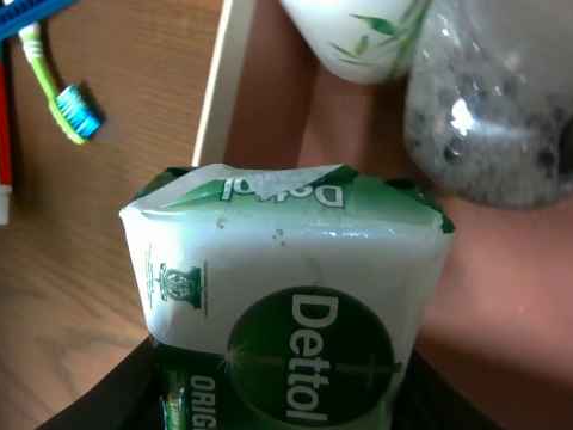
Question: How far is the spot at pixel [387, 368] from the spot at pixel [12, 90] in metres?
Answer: 0.266 m

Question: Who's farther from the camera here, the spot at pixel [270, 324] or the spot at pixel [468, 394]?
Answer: the spot at pixel [468, 394]

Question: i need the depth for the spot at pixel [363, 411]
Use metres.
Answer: 0.068 m

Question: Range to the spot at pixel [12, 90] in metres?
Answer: 0.229 m

